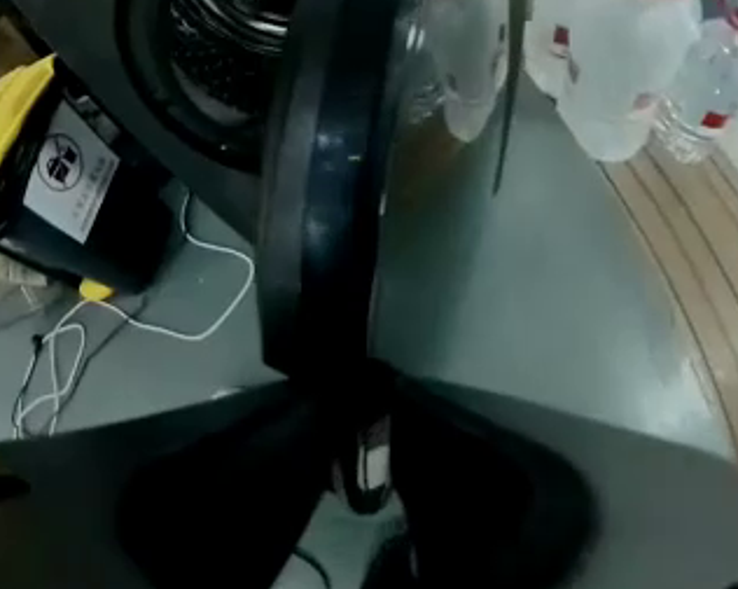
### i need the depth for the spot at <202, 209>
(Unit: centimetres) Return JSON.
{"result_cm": 91.4}

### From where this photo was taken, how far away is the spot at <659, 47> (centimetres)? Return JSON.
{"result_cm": 49.0}

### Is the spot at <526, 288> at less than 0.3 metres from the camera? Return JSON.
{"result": false}

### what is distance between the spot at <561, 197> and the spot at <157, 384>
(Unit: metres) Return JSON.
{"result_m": 1.061}

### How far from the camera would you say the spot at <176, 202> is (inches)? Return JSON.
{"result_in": 36.8}

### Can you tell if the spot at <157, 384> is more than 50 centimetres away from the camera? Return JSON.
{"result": true}

